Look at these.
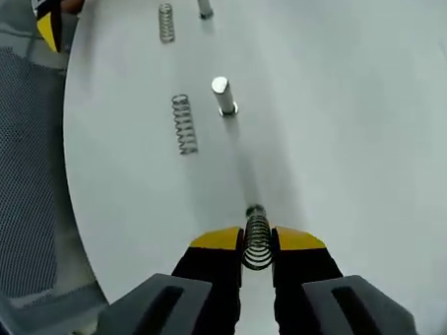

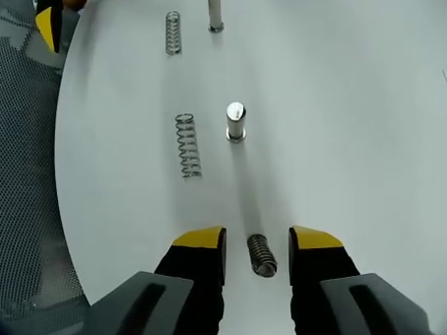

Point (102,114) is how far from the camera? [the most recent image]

~18.4 centimetres

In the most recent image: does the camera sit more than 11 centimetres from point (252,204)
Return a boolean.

true

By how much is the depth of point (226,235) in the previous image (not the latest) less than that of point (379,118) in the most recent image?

6.5 centimetres

